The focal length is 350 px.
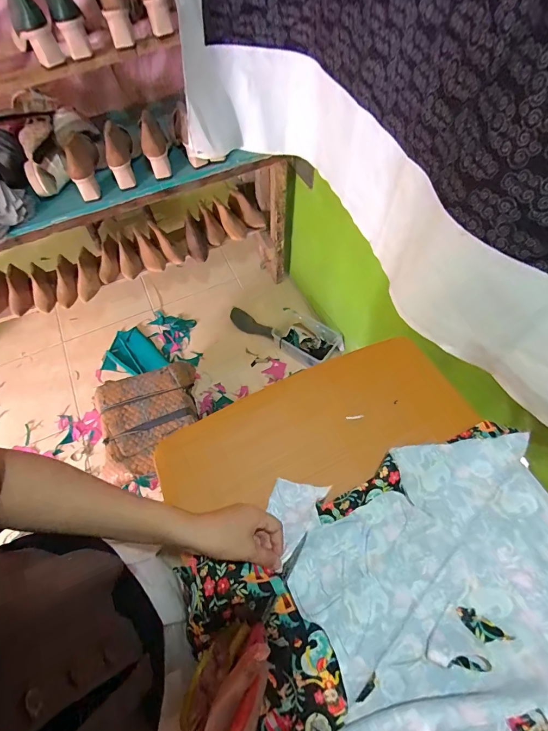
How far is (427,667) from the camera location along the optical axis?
39.5 cm

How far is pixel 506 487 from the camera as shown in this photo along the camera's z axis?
495 millimetres

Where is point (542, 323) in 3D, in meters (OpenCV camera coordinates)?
(0.394, -0.061, 0.534)

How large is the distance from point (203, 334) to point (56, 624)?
1258 millimetres

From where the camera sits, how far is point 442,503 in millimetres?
478

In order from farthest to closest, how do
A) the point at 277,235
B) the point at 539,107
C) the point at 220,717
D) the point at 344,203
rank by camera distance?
the point at 277,235 → the point at 344,203 → the point at 539,107 → the point at 220,717

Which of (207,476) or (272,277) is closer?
(207,476)

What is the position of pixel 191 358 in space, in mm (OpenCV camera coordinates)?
(-335, -27, 1380)

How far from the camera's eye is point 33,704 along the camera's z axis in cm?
16.8

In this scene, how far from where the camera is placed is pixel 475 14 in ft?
1.495

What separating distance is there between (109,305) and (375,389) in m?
1.278

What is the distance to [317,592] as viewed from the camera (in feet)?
1.293

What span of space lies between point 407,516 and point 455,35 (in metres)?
0.639

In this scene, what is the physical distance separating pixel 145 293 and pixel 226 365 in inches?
18.81

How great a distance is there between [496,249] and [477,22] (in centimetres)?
27.4

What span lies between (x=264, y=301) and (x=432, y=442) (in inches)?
43.22

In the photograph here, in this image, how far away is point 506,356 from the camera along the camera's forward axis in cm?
60.7

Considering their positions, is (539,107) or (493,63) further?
(493,63)

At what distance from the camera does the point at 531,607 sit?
41.0 centimetres

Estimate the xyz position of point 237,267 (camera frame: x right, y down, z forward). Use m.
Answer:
(-0.169, -0.440, 1.581)

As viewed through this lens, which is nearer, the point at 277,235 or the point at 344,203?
the point at 344,203

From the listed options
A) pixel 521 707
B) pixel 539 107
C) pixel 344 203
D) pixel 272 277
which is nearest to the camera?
pixel 521 707

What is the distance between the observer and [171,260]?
4.346ft
